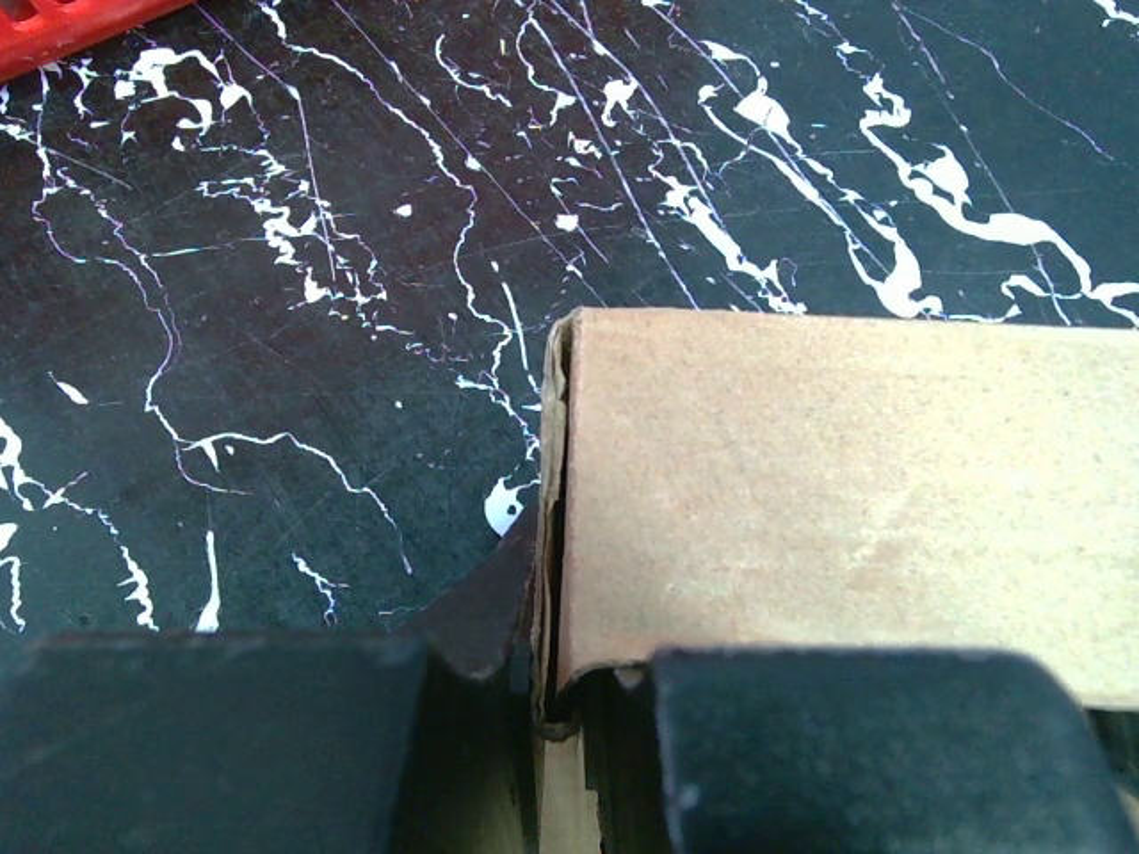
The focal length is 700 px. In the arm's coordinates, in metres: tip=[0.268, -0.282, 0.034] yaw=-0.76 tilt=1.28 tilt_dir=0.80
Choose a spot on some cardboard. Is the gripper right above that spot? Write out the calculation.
Cardboard: pixel (785, 481)
Spot straight below the gripper: (563, 523)
Error right in the picture: about 0.023 m
Error up in the picture: about -0.015 m, ignoring height (the point only appears above the landing spot because of the viewpoint)
Picture right, in the arm's axes = (cos(yaw), sin(yaw)) = (cos(-0.76), sin(-0.76)) = (0.725, -0.689)
Picture up, in the arm's axes = (-sin(yaw), cos(yaw)) = (0.689, 0.725)
Move = error right * picture right + error up * picture up = 0.023 * (0.725, -0.689) + (-0.015) * (0.689, 0.725) = (0.006, -0.027) m
New position = tip + move = (0.268, -0.282) + (0.006, -0.027) = (0.274, -0.309) m
Length of the move = sqrt(0.006^2 + (-0.027)^2) = 0.028 m
Lined up (within 0.02 m)? 0.028 >= 0.02, so no
